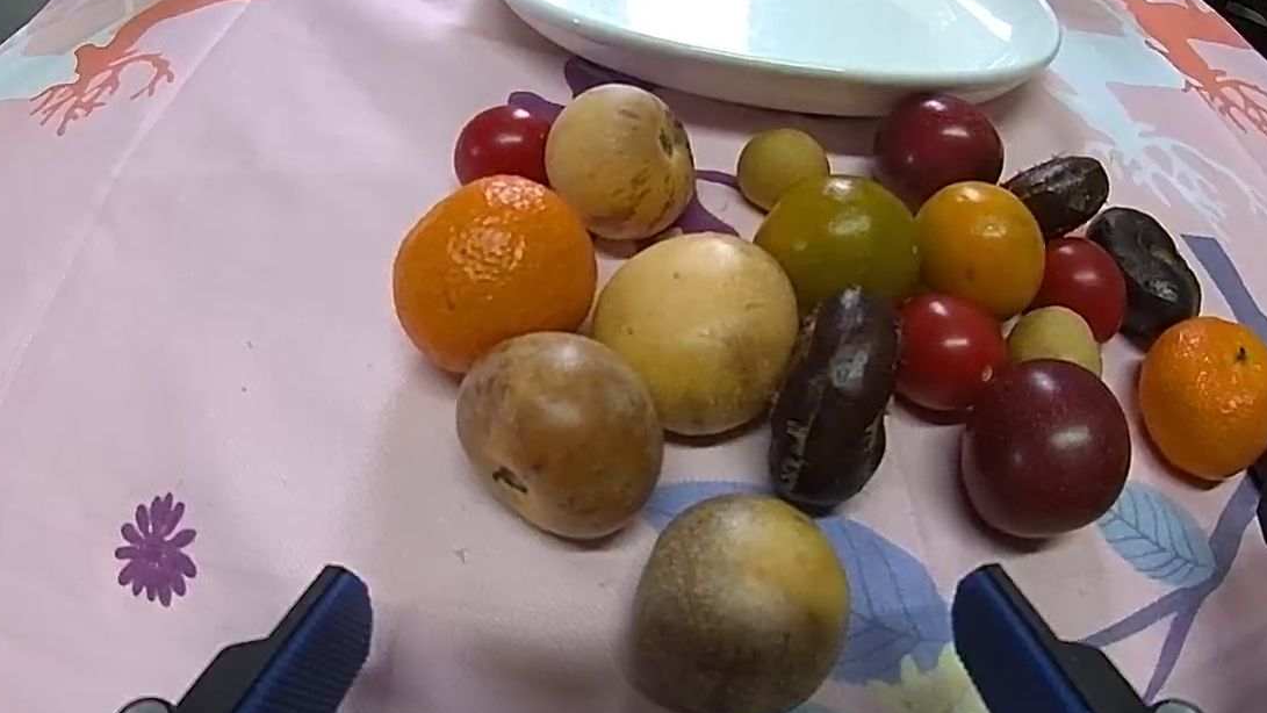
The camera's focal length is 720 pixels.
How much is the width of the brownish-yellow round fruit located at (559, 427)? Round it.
approximately 4cm
